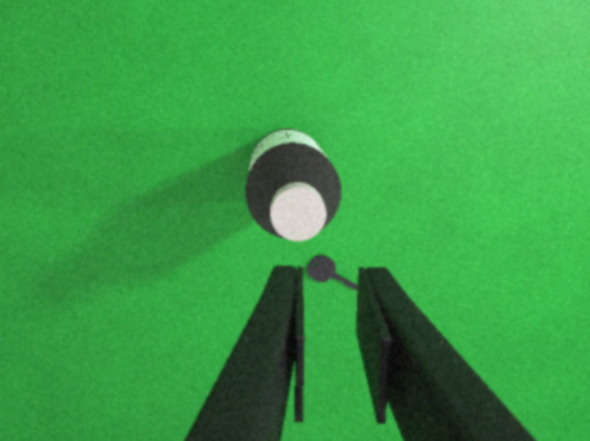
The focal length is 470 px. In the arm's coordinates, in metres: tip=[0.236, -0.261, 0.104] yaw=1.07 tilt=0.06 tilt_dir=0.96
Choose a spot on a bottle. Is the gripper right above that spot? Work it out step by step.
Bottle: pixel (293, 200)
Where the gripper would land: (302, 203)
Gap right in the picture ~ -0.005 m
Gap up in the picture ~ 0.001 m
Picture right, in the arm's axes = (cos(yaw), sin(yaw)) = (cos(1.07), sin(1.07)) = (0.480, 0.877)
Picture up, in the arm's axes = (-sin(yaw), cos(yaw)) = (-0.877, 0.480)
Move = gap right * picture right + gap up * picture up = -0.005 * (0.480, 0.877) + 0.001 * (-0.877, 0.480) = (-0.003, -0.004) m
New position = tip + move = (0.236, -0.261) + (-0.003, -0.004) = (0.233, -0.265) m
Length of the move = sqrt((-0.003)**2 + (-0.004)**2) = 0.005 m
Lined up (within 0.02 m)? 0.005 < 0.02, so yes
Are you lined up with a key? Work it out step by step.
Key: pixel (327, 271)
Where the gripper would land: (302, 203)
Gap right in the picture ~ 0.036 m
Gap up in the picture ~ -0.108 m
Picture right, in the arm's axes = (cos(yaw), sin(yaw)) = (cos(1.07), sin(1.07)) = (0.480, 0.877)
Picture up, in the arm's axes = (-sin(yaw), cos(yaw)) = (-0.877, 0.480)
Move = gap right * picture right + gap up * picture up = 0.036 * (0.480, 0.877) + (-0.108) * (-0.877, 0.480) = (0.112, -0.020) m
New position = tip + move = (0.236, -0.261) + (0.112, -0.020) = (0.348, -0.281) m
Length of the move = sqrt(0.112**2 + (-0.020)**2) = 0.114 m
Lined up (within 0.02 m)? 0.114 >= 0.02, so no
